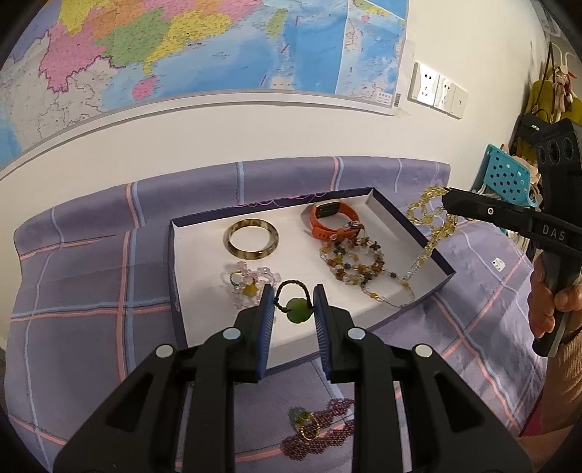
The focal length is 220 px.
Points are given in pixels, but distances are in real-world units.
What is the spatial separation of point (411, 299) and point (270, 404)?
7.22 inches

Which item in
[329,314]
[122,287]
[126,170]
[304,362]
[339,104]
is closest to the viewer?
[329,314]

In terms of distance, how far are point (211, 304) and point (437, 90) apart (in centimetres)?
58.0

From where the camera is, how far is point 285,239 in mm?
269

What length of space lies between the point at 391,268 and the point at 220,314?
0.661ft

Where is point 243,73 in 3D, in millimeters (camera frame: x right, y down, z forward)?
(-64, -213, 234)

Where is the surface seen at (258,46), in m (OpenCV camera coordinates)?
(-0.045, -0.246, 0.212)

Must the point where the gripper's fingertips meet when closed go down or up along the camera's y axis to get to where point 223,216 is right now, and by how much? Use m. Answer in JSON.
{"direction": "up", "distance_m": 0.058}

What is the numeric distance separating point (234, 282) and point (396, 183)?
1.364ft

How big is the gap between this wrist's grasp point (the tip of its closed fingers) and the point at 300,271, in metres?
0.108

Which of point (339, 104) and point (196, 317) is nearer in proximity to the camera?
point (196, 317)

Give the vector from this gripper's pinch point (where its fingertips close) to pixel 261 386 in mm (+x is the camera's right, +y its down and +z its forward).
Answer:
(-25, 86, 18)

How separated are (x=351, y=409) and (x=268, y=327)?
0.126 metres

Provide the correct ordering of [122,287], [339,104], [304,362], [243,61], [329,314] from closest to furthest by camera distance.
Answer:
1. [329,314]
2. [304,362]
3. [122,287]
4. [243,61]
5. [339,104]

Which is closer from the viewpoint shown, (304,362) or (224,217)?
(304,362)

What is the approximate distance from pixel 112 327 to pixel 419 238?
1.236 feet

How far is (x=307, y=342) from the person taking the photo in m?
0.180

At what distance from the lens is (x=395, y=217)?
30.4 cm

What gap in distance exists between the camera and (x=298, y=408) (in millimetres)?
137

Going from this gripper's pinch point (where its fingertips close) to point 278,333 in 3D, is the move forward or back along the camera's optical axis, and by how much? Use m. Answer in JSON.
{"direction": "forward", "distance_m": 0.054}

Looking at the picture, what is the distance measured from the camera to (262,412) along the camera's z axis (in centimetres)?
13.2

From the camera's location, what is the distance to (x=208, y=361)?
0.061 meters

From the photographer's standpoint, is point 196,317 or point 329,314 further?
point 196,317

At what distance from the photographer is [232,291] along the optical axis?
8.21 inches

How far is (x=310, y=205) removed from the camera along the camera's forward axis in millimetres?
305

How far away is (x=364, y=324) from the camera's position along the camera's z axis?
0.198 metres

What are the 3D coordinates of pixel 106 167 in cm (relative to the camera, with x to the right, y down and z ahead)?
(-26.9, -9.7, 23.0)
